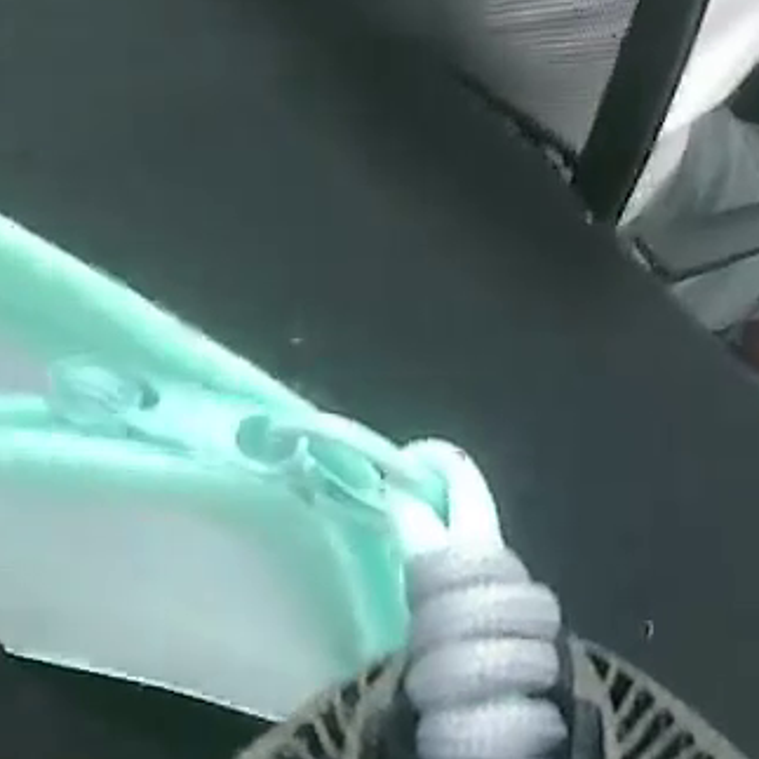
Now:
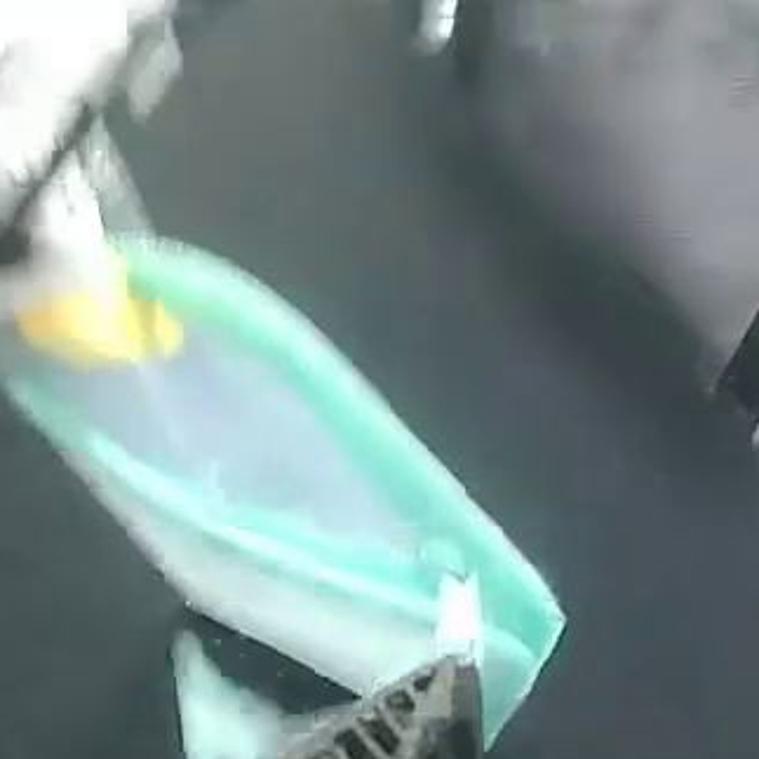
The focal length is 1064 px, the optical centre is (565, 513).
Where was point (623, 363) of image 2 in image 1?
[460, 164]
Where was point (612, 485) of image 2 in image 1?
[459, 308]
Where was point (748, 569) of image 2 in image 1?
[617, 387]
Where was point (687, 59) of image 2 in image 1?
out of view
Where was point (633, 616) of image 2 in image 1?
[495, 453]
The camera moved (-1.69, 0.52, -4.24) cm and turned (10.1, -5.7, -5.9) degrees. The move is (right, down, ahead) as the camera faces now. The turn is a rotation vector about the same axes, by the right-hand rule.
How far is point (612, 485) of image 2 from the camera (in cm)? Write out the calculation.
Match in image 1: (459, 308)
Lens distortion: small
Without the rotation = (459, 308) rotated by (-10.1, 5.7, 5.9) degrees = (578, 494)
Parallax in x = 578 - 612 = -34 px
Pixels from centre = 578 - 565 = 13 px
Depth = (focal length · move right - pixels from centre · move ahead) / parallax = (1064 · (-1.69) - 13 · (-4.24)) / (-34) = (-1798.16 - (-55.12)) / (-34) = -1743.04 / (-34) = 51.3 cm
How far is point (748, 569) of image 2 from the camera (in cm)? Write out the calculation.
Match in image 1: (617, 387)
Lens distortion: small
Without the rotation = (617, 387) rotated by (-10.1, 5.7, 5.9) degrees = (727, 586)
Parallax in x = 727 - 748 = -21 px
Pixels from centre = 727 - 565 = 162 px
Depth = (focal length · move right - pixels from centre · move ahead) / parallax = (1064 · (-1.69) - 162 · (-4.24)) / (-21) = (-1798.16 - (-686.88)) / (-21) = -1111.28 / (-21) = 52.9 cm
